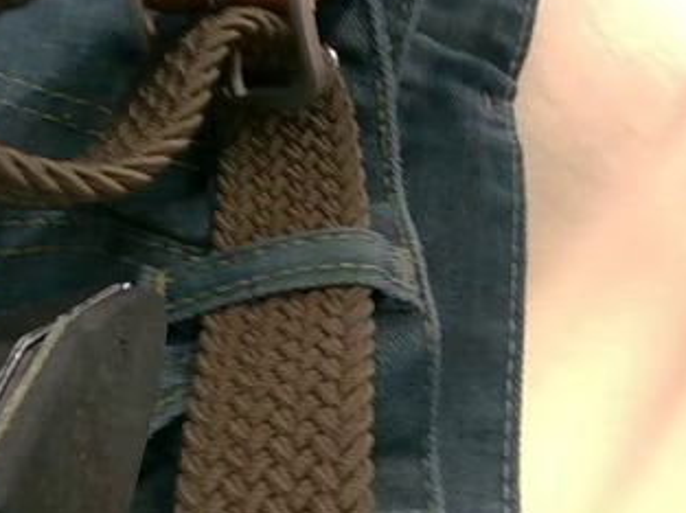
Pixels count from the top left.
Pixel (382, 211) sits 174mm from the camera.
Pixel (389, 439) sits 146mm from the camera.
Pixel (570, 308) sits 213mm from the camera.
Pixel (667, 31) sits 271mm from the camera.
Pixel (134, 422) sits 91mm from the camera.
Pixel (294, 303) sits 146mm from the camera.
